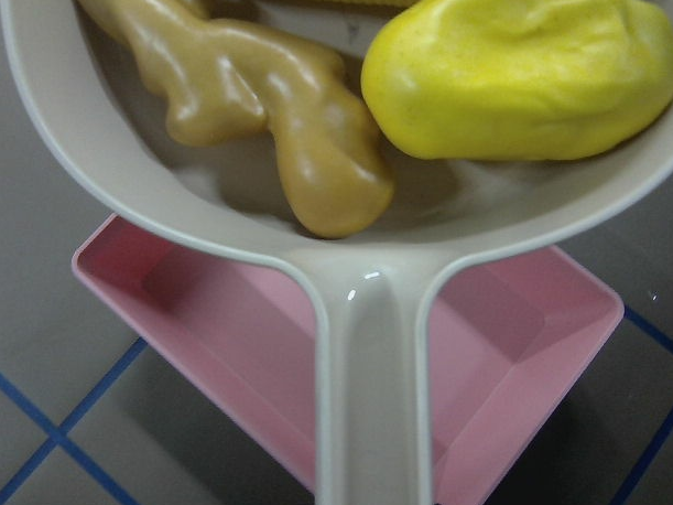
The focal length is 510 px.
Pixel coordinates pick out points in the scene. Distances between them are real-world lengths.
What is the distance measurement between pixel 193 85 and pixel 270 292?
0.32 m

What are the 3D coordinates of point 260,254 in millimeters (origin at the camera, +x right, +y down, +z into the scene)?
(-20, 0, 133)

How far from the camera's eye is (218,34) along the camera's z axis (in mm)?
148

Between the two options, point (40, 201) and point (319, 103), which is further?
point (40, 201)

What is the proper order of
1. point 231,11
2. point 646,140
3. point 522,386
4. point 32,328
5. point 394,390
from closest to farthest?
1. point 394,390
2. point 646,140
3. point 231,11
4. point 522,386
5. point 32,328

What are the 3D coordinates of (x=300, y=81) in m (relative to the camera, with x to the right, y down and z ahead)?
(-0.010, -0.048, 0.145)

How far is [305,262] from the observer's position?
136 millimetres

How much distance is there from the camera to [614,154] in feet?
0.50

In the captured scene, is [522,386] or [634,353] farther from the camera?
[634,353]

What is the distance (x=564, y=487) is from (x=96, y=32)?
0.47m

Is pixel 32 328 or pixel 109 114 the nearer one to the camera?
pixel 109 114

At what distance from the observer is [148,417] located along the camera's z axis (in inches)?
17.22

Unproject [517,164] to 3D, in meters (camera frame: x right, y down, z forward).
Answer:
(0.058, -0.028, 0.166)

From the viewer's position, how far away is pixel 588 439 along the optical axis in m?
0.44

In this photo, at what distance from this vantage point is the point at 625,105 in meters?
0.14

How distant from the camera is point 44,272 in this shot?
1.516 feet

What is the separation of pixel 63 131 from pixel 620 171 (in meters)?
0.16

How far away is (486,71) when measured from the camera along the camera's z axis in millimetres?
135

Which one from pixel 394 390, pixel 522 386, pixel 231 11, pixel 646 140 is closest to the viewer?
pixel 394 390

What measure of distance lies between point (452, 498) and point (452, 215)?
0.28 metres

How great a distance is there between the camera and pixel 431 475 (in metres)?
0.12

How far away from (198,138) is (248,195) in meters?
0.02

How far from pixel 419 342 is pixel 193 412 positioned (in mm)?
363
